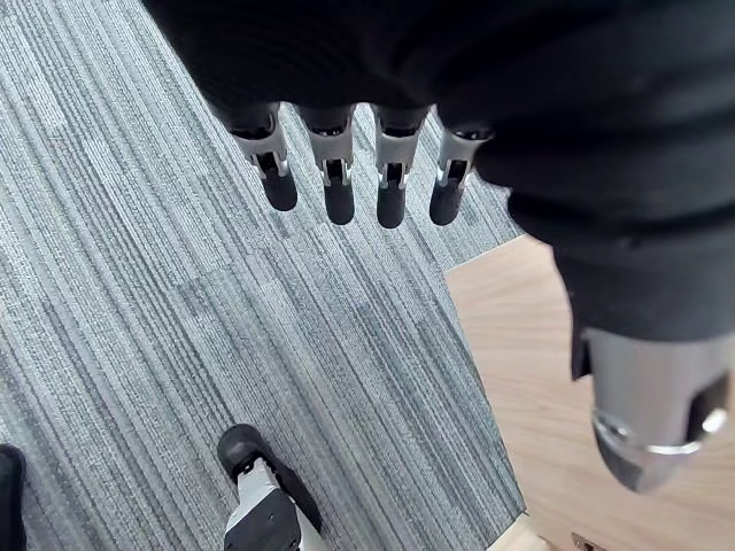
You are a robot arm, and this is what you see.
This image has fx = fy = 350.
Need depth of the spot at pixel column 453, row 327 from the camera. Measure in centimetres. 59.7 centimetres
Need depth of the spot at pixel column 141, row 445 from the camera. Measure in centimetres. 43.8 centimetres
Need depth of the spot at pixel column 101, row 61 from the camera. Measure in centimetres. 51.6 centimetres
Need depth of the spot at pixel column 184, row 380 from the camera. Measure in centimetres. 46.6 centimetres
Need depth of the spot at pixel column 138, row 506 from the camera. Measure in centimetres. 42.4 centimetres
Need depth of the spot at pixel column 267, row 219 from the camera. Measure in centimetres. 54.2 centimetres
